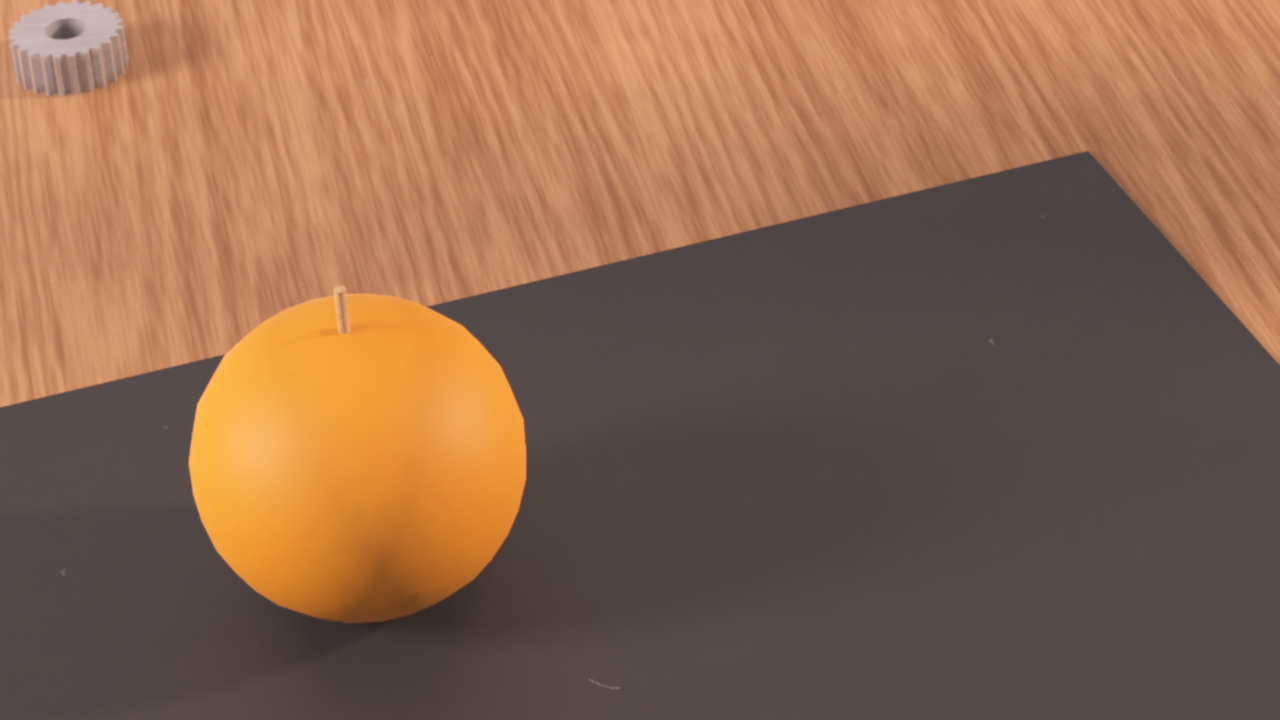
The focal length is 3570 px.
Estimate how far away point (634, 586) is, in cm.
75.6
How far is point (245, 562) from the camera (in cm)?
72.6
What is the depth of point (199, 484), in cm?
72.9
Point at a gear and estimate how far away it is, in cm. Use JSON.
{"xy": [68, 48], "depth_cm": 93.2}
